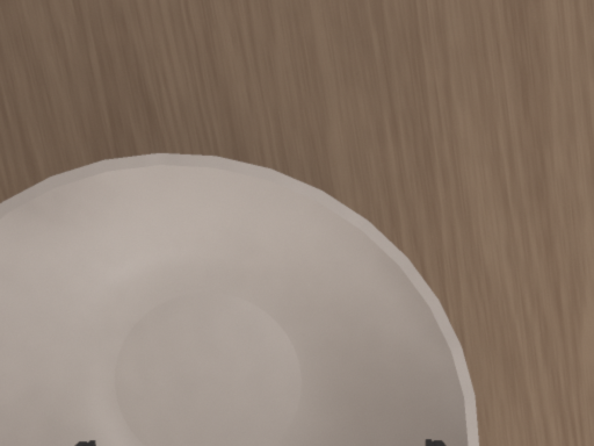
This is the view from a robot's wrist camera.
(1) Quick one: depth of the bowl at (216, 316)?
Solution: 17.6 cm
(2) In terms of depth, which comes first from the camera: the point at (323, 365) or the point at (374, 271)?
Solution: the point at (374, 271)
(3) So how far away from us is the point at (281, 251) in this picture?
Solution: 16.2 cm
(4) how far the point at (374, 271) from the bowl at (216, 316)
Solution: 6.4 cm
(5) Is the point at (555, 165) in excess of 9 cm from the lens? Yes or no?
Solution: yes
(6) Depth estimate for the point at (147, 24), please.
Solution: 16.8 cm
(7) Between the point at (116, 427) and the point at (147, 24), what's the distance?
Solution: 14.5 cm
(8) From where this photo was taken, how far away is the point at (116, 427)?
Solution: 18.0 cm
